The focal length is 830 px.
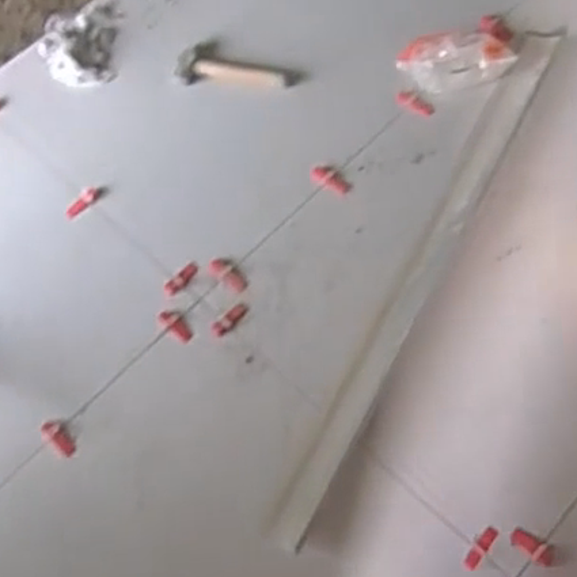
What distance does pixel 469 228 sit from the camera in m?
1.560

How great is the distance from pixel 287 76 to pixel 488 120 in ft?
1.420

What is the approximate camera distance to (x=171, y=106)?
178.1cm

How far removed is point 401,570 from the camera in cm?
133.9

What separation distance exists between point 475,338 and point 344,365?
243mm

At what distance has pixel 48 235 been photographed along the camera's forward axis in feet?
5.547

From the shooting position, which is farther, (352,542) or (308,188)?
(308,188)

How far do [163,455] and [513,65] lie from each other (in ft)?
3.389

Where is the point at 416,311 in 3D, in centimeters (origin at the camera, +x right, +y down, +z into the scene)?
(23.5, 4.1, 150.2)

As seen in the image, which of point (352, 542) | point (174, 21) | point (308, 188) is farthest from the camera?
point (174, 21)

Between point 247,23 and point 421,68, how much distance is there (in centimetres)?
41.1

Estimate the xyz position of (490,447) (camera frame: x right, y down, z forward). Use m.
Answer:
(0.347, 0.271, 1.403)

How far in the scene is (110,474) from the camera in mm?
1493

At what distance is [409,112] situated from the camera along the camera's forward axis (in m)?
1.663

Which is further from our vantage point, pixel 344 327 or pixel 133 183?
pixel 133 183

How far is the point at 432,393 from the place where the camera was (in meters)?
1.447

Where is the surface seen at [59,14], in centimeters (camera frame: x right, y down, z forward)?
(-50.6, -61.6, 191.9)

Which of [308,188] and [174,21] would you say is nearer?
[308,188]

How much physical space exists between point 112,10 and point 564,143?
105.2 cm

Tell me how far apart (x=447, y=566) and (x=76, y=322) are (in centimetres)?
79.1

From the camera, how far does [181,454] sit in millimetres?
1484

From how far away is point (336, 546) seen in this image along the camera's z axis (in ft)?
4.456

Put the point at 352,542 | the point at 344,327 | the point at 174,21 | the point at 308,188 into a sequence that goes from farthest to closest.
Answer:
the point at 174,21
the point at 308,188
the point at 344,327
the point at 352,542
